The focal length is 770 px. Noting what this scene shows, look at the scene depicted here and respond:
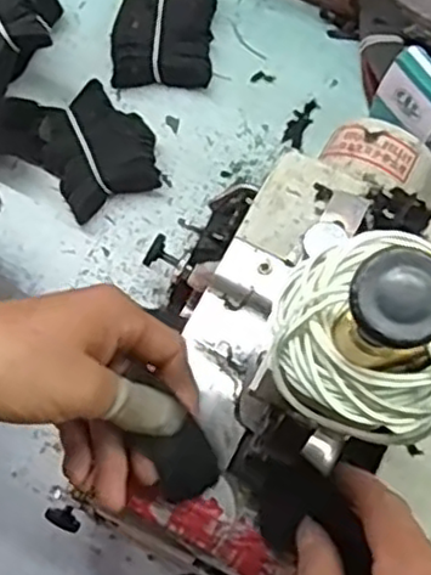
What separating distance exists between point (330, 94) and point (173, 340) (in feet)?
1.000

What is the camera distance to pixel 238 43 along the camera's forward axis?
1.970 feet

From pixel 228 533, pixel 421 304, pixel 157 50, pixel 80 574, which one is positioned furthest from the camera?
pixel 157 50

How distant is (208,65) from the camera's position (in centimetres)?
57.8

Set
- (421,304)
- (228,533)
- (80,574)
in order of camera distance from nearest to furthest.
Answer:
(421,304)
(228,533)
(80,574)

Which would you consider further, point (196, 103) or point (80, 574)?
point (196, 103)

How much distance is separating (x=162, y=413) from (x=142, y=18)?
1.142 ft

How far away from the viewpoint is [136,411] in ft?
1.106

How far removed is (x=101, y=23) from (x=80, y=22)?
0.016 meters

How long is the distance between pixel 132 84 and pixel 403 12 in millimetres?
214

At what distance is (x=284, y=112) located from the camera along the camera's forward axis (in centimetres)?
58.8

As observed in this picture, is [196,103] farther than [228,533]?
Yes

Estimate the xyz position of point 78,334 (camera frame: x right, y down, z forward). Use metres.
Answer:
(-0.058, 0.020, 0.324)

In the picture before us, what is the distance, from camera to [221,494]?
382mm

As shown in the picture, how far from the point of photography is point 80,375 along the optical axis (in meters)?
0.319

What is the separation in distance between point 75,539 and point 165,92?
33.3 centimetres

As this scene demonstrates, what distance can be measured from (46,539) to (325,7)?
45.8cm

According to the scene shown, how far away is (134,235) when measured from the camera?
564 millimetres

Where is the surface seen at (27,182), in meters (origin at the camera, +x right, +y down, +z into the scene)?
(-0.142, -0.079, 0.577)

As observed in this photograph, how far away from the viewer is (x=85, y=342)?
1.068 ft

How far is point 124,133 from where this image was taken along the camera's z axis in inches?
21.68

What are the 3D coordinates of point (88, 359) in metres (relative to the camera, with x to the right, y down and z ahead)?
(-0.054, 0.030, 0.322)
